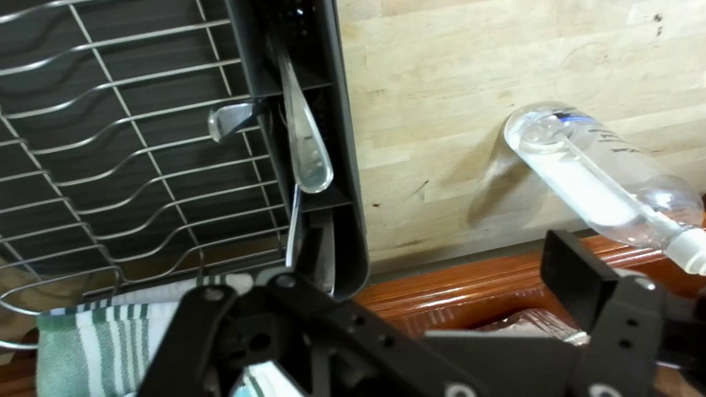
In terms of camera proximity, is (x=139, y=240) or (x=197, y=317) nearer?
(x=197, y=317)

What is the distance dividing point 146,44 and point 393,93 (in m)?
0.231

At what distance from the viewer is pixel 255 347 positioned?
114mm

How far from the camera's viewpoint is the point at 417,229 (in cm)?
55.3

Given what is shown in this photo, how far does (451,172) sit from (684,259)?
248 mm

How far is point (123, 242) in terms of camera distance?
0.414 m

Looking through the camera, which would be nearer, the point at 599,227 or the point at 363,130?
the point at 599,227

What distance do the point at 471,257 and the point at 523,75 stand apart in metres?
0.277

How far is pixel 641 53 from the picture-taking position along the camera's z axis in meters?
0.449

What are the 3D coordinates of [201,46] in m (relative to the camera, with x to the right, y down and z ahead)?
(-0.121, -0.121, 0.319)

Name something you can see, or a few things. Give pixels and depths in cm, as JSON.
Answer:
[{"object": "drying rack", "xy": [133, 117], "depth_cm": 34.2}]

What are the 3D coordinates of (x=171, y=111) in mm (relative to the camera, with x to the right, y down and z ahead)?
(-157, -75, 345)

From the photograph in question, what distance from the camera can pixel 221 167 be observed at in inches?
15.27

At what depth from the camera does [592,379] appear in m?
0.072

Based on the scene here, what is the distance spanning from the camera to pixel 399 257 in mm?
580

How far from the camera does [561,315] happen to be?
17.36 inches

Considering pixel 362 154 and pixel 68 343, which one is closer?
pixel 68 343

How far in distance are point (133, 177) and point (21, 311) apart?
0.581 feet
